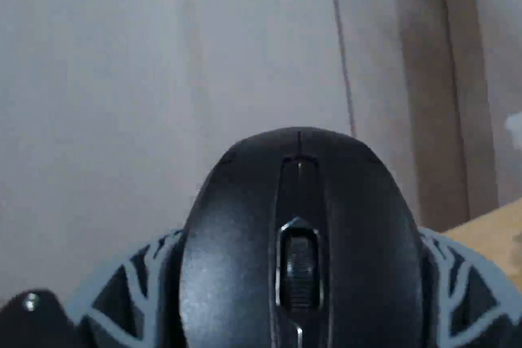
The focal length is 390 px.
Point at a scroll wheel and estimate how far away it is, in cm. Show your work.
Position in the image: (299, 279)
Endpoints: (300, 231), (300, 310)
Size in pixels = 310 − 231 = 79 px
True size ≈ 1.8 cm
Depth = focal length × true size ÷ size in pixels = 390 × 1.8 ÷ 79 = 8.9 cm
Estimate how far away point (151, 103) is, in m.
1.27
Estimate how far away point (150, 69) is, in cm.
126.8
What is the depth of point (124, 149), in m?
1.24
